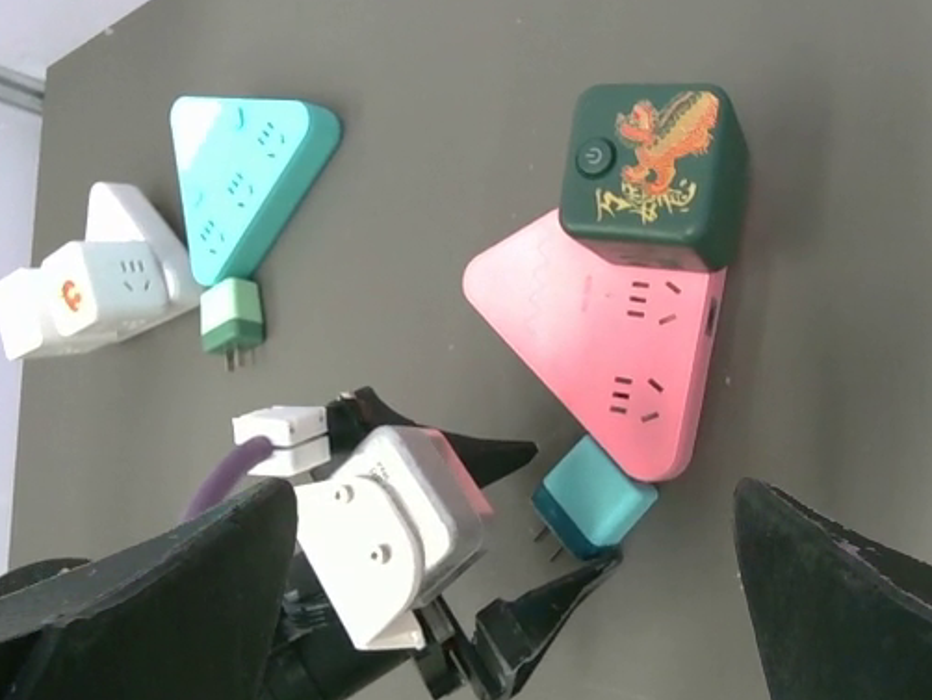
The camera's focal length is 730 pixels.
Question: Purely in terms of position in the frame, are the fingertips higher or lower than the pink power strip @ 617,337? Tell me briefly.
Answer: The fingertips are lower in the frame.

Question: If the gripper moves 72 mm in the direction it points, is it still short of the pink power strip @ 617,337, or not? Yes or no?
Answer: yes

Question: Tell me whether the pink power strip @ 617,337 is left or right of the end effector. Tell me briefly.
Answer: Right!

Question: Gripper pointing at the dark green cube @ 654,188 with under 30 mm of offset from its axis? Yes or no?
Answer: no

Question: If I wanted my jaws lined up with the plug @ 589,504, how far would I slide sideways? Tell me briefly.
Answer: Best guess: 29 mm right.

